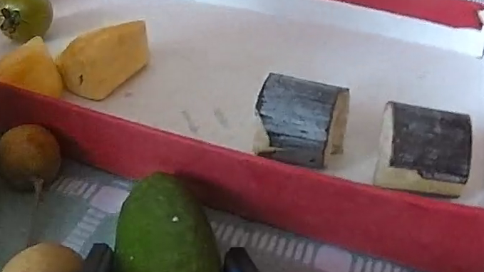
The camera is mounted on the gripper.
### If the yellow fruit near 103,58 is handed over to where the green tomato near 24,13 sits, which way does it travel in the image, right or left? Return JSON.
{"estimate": "left"}

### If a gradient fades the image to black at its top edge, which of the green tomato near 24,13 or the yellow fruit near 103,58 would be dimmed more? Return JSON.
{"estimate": "the green tomato"}

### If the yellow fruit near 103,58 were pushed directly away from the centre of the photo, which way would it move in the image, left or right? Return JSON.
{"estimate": "left"}

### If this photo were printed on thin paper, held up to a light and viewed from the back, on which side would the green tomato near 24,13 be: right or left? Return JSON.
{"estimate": "right"}

